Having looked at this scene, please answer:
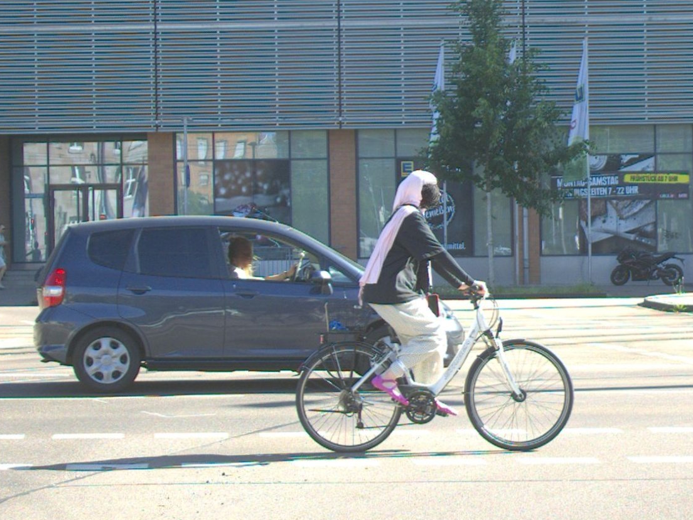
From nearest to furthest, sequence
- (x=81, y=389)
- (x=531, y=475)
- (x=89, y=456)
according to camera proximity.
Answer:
(x=531, y=475), (x=89, y=456), (x=81, y=389)

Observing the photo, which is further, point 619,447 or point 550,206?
point 550,206

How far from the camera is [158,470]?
1311 cm

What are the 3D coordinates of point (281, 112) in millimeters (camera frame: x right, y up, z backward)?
(-1897, 4271, -62788)

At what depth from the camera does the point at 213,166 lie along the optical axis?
6374 cm

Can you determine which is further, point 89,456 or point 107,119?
point 107,119

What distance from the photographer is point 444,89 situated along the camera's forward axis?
6244 centimetres

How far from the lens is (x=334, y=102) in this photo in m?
62.8

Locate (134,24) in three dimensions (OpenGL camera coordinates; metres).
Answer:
(-6.21, 6.82, -63.16)

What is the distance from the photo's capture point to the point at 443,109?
205 feet

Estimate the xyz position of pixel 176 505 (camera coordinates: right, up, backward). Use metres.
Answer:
(-0.91, -1.30, -11.50)

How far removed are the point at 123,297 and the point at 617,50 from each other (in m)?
45.1

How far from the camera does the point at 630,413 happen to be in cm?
1643

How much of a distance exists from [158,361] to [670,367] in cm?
560

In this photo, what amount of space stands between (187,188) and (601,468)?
51.0m

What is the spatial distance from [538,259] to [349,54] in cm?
808

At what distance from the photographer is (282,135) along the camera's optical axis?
63555 mm

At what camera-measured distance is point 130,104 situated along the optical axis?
63.3 m

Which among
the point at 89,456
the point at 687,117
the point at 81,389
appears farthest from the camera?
the point at 687,117

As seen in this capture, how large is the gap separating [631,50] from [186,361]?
4502 cm

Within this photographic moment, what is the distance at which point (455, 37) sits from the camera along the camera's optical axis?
62.5 m

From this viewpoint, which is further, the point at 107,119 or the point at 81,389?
the point at 107,119

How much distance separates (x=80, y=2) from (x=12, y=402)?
46.8 meters
